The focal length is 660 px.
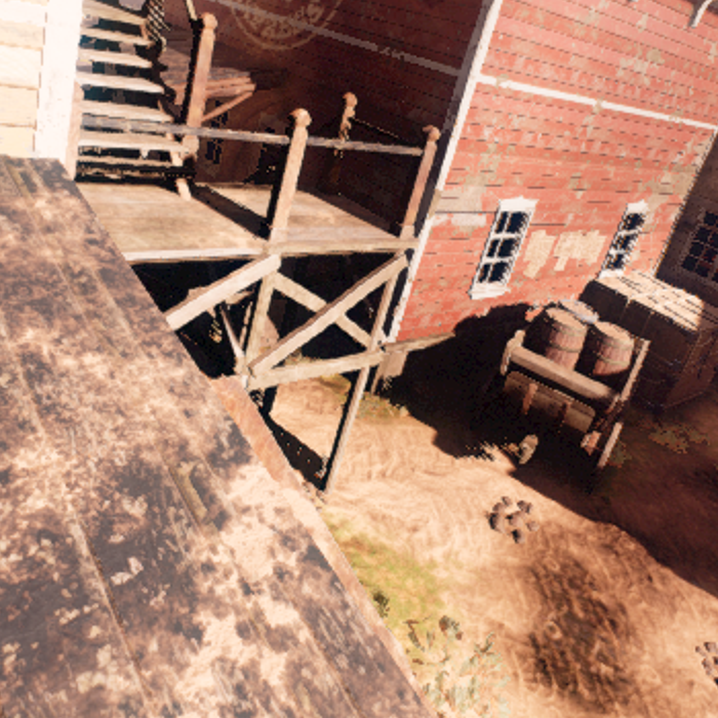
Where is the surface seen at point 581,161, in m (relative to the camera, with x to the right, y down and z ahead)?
(3.71, -3.35, 10.78)

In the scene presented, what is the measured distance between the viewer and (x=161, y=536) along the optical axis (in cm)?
193

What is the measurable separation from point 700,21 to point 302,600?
41.3ft

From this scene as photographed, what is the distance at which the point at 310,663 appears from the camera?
1.83 meters

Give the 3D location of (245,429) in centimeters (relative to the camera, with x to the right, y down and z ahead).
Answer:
(-42, 24, 247)

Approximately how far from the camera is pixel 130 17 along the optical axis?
243 inches

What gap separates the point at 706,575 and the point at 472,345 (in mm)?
4605

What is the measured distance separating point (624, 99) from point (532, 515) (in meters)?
6.84

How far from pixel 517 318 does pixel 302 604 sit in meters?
10.7

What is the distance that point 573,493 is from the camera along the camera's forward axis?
986 cm

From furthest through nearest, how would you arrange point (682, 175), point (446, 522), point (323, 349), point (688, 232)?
1. point (688, 232)
2. point (682, 175)
3. point (323, 349)
4. point (446, 522)

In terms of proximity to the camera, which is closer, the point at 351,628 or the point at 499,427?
the point at 351,628

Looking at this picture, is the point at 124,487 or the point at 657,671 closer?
the point at 124,487

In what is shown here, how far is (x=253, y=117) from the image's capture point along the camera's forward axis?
38.5 ft

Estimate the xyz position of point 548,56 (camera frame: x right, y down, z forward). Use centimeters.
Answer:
(268, -430, 884)

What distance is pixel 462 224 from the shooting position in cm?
961

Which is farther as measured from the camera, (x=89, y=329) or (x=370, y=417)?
(x=370, y=417)

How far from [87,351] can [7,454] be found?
1.79ft

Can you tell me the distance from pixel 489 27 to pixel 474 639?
6.93m

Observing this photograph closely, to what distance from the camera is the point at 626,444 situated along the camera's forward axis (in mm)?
11492

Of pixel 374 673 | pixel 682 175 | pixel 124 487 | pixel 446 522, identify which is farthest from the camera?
pixel 682 175

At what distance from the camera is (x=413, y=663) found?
6764 millimetres

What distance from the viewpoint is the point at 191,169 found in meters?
6.34
